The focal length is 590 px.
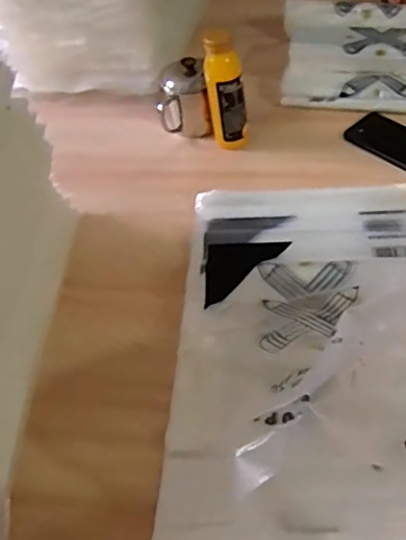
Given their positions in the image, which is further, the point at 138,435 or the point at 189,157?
the point at 189,157

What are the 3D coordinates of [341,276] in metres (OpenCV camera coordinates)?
(0.159, 0.007, 0.669)

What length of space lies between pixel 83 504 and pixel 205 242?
1.035 ft

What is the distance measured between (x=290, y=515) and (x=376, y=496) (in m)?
0.077

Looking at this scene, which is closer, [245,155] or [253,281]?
[253,281]

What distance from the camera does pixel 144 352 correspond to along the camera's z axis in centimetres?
65.0

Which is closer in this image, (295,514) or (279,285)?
(295,514)

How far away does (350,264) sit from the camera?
676 mm

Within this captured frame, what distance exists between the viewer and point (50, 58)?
3.110ft

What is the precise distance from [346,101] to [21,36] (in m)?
0.509

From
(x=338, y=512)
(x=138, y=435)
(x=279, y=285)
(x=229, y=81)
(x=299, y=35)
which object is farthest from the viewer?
(x=299, y=35)

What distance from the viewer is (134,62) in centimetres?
92.4

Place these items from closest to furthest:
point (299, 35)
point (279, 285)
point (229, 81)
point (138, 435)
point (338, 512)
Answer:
point (338, 512)
point (138, 435)
point (279, 285)
point (229, 81)
point (299, 35)

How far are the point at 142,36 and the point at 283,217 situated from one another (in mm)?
376

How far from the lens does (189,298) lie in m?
0.690

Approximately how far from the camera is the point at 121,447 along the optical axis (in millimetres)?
594

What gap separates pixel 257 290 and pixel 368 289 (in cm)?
12.4

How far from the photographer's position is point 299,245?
70.9 centimetres

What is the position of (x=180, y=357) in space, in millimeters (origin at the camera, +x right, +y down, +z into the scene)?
(-22, 91, 642)

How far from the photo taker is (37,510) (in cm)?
56.5

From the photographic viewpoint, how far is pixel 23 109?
626mm

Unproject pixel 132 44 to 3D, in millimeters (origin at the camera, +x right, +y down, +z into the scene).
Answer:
(-108, -348, 897)

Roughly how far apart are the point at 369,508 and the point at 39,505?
0.294 meters
